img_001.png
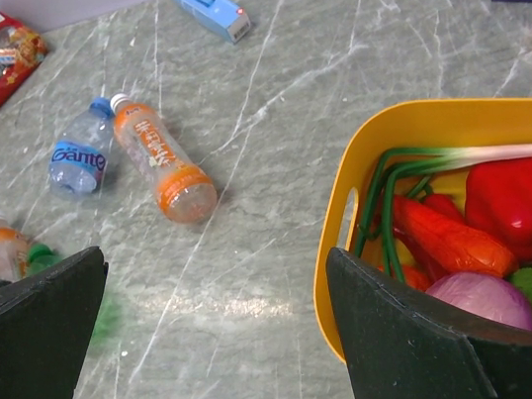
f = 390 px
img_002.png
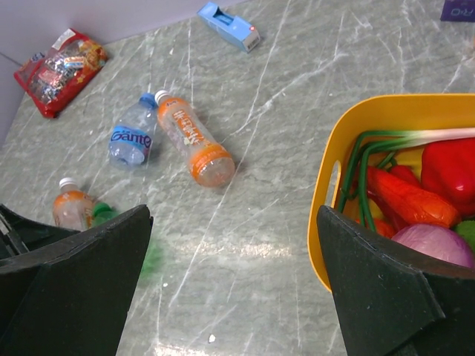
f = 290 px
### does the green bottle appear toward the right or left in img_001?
left

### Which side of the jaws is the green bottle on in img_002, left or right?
left

